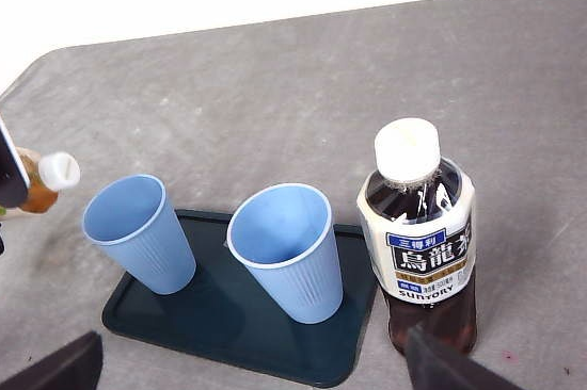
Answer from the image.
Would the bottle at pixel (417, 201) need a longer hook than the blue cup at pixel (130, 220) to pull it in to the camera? No
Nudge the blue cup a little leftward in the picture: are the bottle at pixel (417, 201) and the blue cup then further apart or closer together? Further apart
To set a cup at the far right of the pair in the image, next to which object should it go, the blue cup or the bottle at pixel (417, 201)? The bottle
